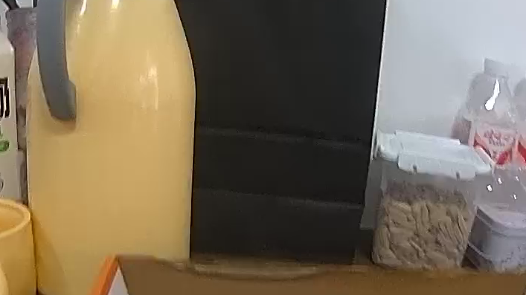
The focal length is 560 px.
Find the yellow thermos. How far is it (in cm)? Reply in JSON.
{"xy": [108, 138], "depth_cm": 39.2}
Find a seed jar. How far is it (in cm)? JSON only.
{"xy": [421, 212], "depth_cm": 53.1}
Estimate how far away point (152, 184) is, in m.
0.422
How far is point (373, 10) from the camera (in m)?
0.479
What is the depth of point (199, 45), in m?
0.517
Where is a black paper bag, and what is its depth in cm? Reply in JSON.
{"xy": [287, 86], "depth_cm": 51.8}
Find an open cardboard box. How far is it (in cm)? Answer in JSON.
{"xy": [317, 294], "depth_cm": 39.0}
